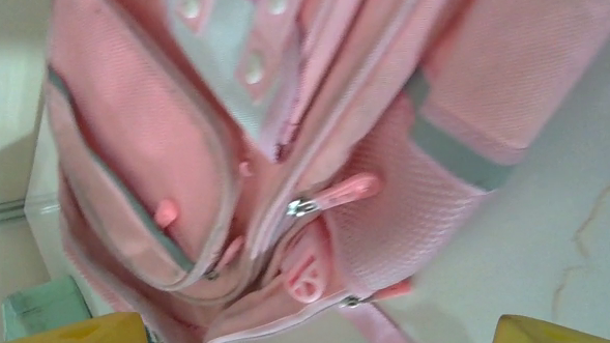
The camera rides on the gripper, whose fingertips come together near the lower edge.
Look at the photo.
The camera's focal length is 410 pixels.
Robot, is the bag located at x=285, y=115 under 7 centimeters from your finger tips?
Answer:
Nope.
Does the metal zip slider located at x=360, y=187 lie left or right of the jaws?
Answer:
It's right for the metal zip slider located at x=360, y=187.
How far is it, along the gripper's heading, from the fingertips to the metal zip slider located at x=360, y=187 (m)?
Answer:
Approx. 0.082 meters.
